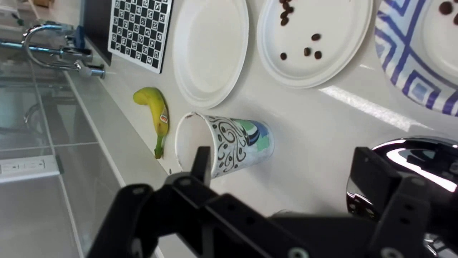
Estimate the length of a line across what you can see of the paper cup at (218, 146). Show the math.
True size ≈ 13.1 cm
Edges: (175, 141), (270, 154)
Size in pixels = √((270 − 175)² + (154 − 141)²) = 96 px
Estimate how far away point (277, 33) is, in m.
0.354
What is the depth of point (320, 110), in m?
0.311
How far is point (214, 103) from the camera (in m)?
0.442
